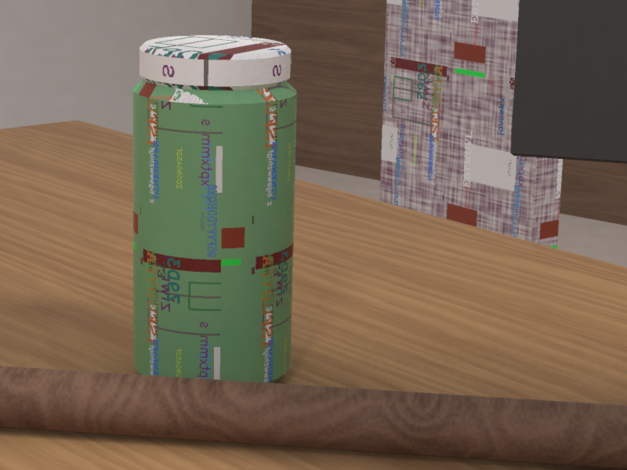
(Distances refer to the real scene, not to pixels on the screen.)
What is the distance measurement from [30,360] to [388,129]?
165.8 cm

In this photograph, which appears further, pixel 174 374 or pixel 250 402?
pixel 174 374

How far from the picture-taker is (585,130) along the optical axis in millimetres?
527

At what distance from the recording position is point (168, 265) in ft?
2.25

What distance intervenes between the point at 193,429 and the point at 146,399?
22mm

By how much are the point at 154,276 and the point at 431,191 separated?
1.65 metres

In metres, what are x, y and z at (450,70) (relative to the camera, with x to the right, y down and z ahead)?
(0.192, -0.231, 2.258)

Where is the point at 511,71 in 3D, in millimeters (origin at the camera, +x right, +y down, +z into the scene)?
(267, -221, 2174)

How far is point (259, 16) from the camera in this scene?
14.148 feet

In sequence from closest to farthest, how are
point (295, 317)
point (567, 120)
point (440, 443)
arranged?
point (567, 120)
point (440, 443)
point (295, 317)

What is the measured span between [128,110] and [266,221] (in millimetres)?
3365

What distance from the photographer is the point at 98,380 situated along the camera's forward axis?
2.122 ft

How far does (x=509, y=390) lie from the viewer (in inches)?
28.36

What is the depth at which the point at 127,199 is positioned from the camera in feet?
3.49

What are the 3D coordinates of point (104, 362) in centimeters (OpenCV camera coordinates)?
(-9.7, 5.9, 74.4)

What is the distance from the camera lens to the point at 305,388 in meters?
0.64

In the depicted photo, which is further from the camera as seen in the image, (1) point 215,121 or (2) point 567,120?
(1) point 215,121

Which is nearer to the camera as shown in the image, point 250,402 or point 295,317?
point 250,402

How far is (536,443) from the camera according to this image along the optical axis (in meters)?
0.62

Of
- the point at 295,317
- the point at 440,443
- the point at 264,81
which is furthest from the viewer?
the point at 295,317

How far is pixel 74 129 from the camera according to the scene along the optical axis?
1.30 metres

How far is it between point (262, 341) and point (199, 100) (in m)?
0.11

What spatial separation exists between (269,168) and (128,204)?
38.5cm
